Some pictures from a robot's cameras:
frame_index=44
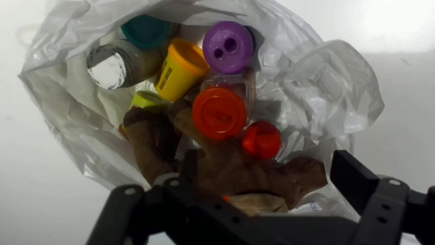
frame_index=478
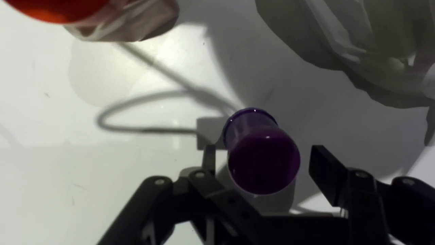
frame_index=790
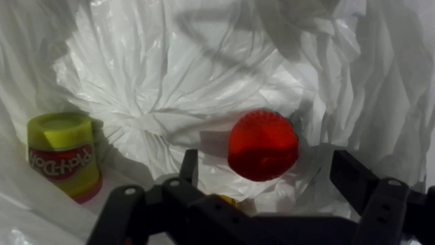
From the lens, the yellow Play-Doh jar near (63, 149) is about 16.3 cm away.
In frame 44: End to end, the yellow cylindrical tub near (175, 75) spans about 6.6 cm.
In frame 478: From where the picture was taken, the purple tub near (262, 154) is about 14.7 cm away.
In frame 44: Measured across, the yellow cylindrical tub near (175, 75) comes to 4.3 cm.
